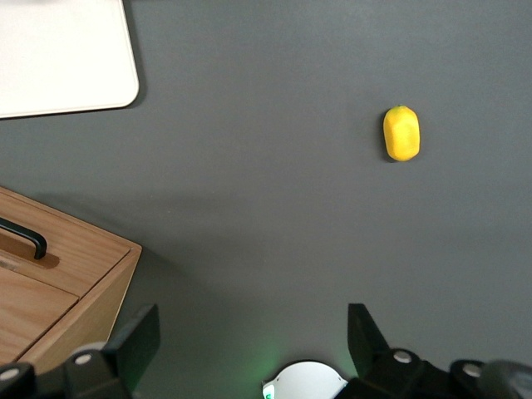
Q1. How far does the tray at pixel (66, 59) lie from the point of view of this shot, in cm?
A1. Roughly 47.4cm

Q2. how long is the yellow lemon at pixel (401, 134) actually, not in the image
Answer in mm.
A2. Roughly 81mm

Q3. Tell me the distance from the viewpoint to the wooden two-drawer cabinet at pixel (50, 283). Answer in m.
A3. Roughly 0.406m

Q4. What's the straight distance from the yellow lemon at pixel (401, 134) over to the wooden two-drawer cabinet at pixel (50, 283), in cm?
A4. Roughly 51.4cm

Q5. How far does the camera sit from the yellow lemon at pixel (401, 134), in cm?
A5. Roughly 45.7cm

